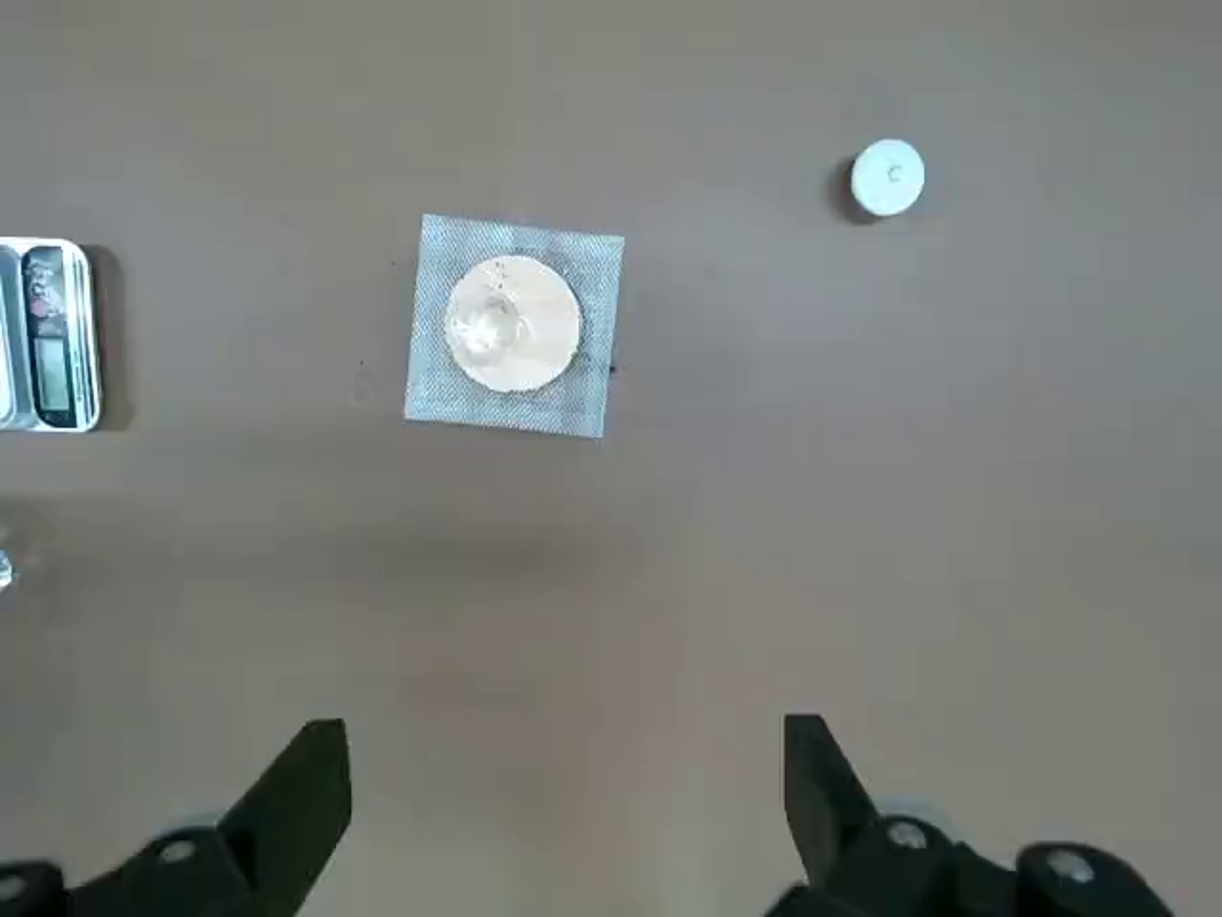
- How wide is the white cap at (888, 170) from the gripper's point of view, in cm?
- 4.9 centimetres
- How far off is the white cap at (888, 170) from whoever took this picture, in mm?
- 523 millimetres
